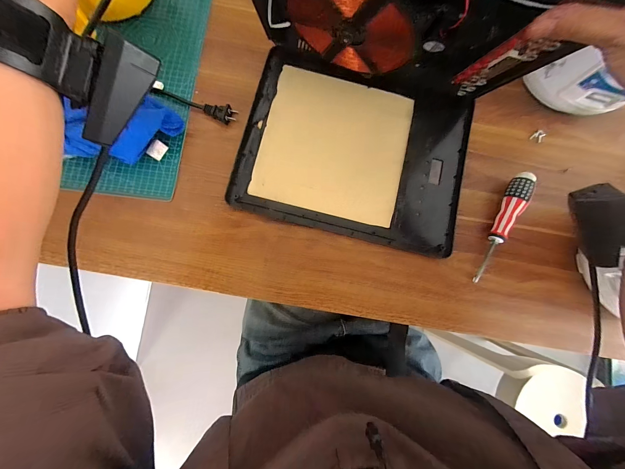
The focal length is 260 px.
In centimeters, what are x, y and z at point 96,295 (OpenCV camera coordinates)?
(-57.3, 16.3, 69.8)

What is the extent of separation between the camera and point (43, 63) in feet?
0.446

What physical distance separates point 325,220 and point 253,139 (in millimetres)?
168

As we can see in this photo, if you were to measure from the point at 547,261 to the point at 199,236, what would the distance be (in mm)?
522

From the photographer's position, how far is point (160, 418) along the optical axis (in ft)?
3.326

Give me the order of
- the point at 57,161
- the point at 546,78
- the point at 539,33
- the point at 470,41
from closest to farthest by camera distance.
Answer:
the point at 57,161 < the point at 539,33 < the point at 470,41 < the point at 546,78

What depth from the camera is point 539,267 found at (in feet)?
1.317

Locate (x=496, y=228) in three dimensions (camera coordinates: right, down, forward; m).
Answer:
(0.275, -0.008, 0.392)

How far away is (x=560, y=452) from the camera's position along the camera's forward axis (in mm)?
183

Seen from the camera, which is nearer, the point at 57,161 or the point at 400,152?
the point at 57,161

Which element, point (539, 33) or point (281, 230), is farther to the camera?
point (281, 230)

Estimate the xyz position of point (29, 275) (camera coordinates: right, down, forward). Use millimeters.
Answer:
(-187, 27, 174)

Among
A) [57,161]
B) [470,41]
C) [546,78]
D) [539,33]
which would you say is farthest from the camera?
[546,78]

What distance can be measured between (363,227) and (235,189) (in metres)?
0.197

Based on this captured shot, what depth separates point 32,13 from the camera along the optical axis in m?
0.126

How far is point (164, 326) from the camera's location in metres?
1.059

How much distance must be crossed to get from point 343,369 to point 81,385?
313mm

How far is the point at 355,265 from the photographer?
15.22 inches

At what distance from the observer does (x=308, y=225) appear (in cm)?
39.4

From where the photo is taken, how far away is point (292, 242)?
0.389 m

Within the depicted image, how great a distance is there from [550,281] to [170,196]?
1.909 ft

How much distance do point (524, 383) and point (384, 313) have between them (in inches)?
21.87

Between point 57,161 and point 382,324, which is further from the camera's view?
point 382,324
